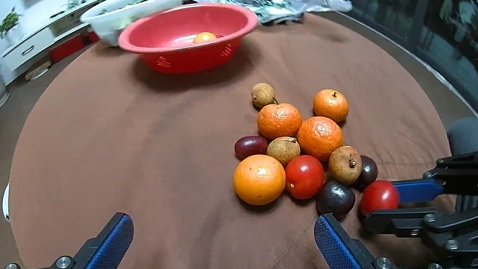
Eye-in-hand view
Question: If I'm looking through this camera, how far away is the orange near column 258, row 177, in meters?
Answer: roughly 0.156 m

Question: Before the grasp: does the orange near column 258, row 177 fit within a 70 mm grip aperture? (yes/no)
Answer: yes

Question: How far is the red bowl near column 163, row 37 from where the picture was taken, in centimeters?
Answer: roughly 35.5 cm

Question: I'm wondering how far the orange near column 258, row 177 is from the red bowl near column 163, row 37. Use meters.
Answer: roughly 0.334 m

